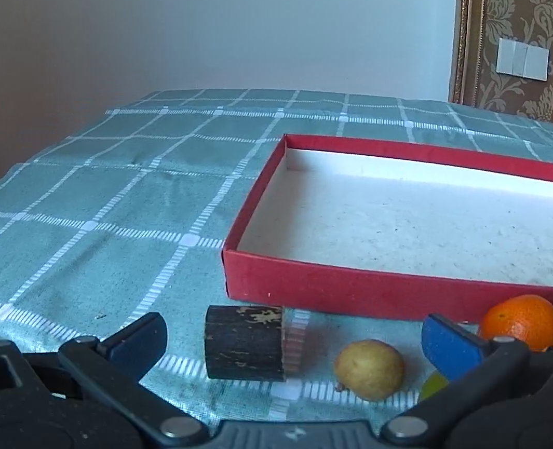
> Estimate depth: the surface at (200, 206). I need it in centimeters. Answer in JSON.
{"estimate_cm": 30.7}
> Can you tell how far the surface at (9, 263) is from the camera in centimeters? Answer in JSON.
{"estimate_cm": 23.8}
> So how far away from us is the surface at (34, 39) in this picture in centimeters? Answer in JSON.
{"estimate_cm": 73.4}
> Depth-wise, how much farther is the surface at (110, 133) than the surface at (510, 200) in centimeters? Answer in JSON.
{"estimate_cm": 17.9}
> Depth to the surface at (276, 213), please. I need it in centimeters. Answer in JSON.
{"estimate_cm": 28.5}
> What depth would a depth sensor at the camera report for the surface at (73, 412) in centimeters? Answer in JSON.
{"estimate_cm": 5.9}
> Taking depth into account, what's the distance between the surface at (276, 213) and the surface at (510, 200) in centimeters? Answer in JSON.
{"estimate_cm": 21.4}
